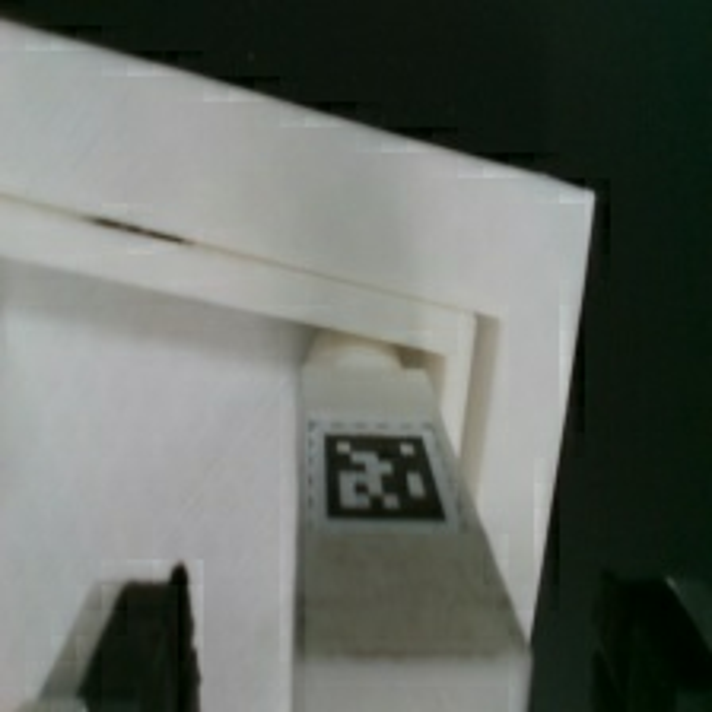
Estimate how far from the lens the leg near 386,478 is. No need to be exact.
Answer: 4 inches
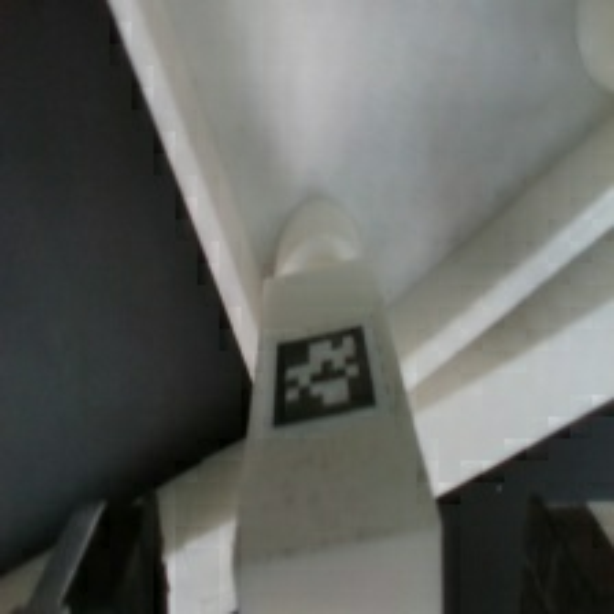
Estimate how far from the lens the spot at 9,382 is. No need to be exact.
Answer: 7 inches
